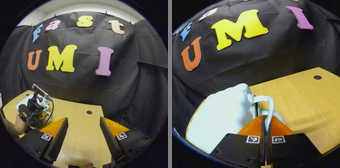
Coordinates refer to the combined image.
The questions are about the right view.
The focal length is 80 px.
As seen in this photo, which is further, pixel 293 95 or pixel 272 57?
pixel 272 57

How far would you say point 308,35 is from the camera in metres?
0.28

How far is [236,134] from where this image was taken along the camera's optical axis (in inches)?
2.72

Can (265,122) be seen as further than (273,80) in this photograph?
No

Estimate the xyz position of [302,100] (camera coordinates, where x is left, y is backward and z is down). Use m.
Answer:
(-0.181, -0.243, 0.076)

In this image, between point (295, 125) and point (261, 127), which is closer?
point (261, 127)

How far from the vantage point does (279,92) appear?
0.34m

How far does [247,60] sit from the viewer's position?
0.41 m

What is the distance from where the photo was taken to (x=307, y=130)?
13.4 centimetres

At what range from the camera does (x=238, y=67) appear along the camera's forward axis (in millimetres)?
434

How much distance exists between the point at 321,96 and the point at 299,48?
33.4 centimetres

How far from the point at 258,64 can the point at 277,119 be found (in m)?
0.36

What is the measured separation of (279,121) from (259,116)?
0.133 ft

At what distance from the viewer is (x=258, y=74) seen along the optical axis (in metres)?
0.46

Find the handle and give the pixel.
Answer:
(270, 109)

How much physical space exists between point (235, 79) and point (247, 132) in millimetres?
434

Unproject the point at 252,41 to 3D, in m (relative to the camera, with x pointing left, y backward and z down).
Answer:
(0.032, -0.347, -0.267)

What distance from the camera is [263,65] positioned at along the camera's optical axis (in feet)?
1.38

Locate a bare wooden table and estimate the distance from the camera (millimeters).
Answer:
(317,112), 169 millimeters
